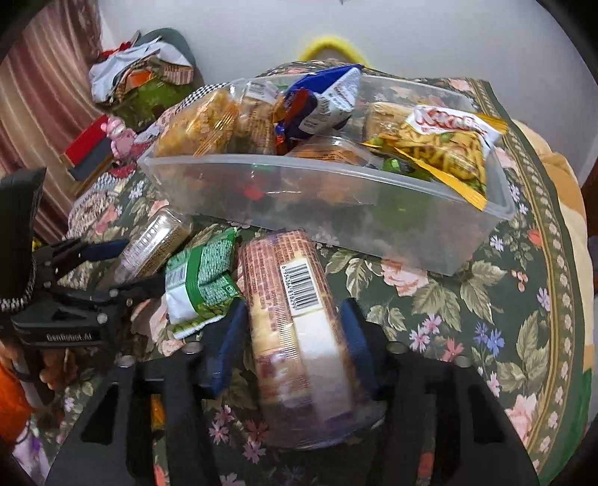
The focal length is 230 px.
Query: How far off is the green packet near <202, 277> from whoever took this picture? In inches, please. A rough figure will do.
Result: Roughly 5 inches from the viewpoint.
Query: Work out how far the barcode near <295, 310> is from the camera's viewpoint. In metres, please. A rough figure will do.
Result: The camera is 0.10 metres from the barcode near <295, 310>.
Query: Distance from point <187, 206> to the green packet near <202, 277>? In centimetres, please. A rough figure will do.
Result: Estimated: 10 centimetres.
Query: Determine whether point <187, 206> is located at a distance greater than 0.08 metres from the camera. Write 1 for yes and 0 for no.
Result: 1
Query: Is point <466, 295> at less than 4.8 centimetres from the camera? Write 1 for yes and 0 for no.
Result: 0
